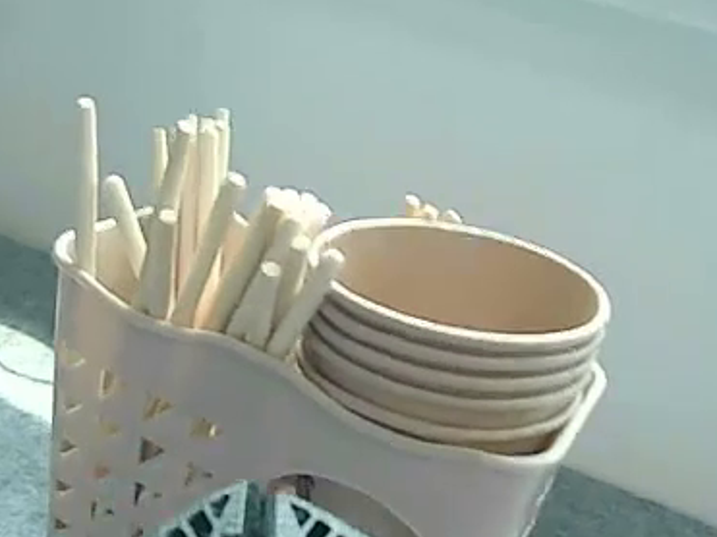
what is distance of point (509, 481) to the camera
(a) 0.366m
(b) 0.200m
b
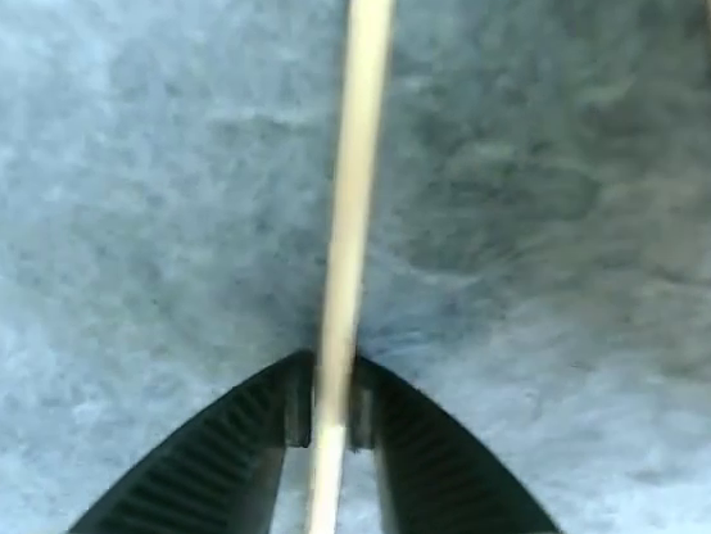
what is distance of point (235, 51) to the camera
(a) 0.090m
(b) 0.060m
a
